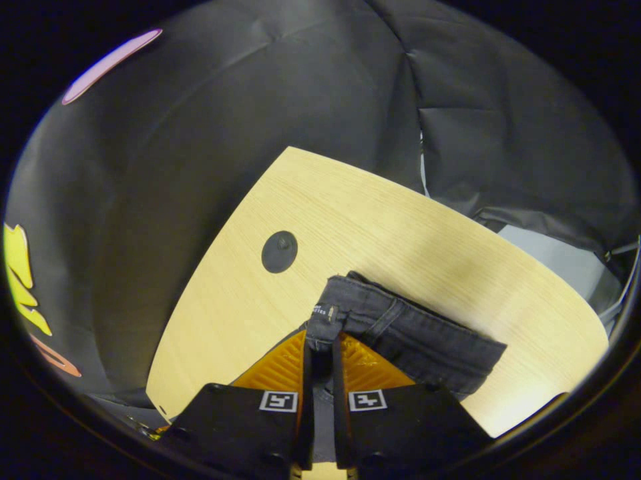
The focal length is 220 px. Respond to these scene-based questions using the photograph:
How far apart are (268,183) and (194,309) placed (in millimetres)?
273

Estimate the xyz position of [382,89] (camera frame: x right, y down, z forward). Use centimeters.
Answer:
(12.1, -34.1, 30.8)

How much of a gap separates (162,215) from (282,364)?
29.1 centimetres

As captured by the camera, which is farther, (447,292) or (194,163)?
(194,163)

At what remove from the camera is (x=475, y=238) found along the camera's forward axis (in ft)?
0.47

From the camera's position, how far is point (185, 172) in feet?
0.81

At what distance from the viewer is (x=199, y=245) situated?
1.092ft

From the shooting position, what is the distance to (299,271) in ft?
0.74

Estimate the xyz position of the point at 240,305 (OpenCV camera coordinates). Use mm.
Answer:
(-105, 96, 252)

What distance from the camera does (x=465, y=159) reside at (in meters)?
0.52

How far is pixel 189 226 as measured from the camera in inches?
11.78

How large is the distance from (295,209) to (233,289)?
15.0cm

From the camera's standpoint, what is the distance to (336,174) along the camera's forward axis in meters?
0.25

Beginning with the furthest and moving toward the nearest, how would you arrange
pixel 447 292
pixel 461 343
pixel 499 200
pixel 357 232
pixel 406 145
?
pixel 499 200 > pixel 406 145 > pixel 357 232 > pixel 447 292 > pixel 461 343

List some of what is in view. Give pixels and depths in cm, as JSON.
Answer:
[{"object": "table", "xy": [372, 221], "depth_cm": 20.2}, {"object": "waistband", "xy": [413, 333], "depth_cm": 13.2}]

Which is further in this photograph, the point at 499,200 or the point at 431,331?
the point at 499,200

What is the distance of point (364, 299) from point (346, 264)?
0.178 ft

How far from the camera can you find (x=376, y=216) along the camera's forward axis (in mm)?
202
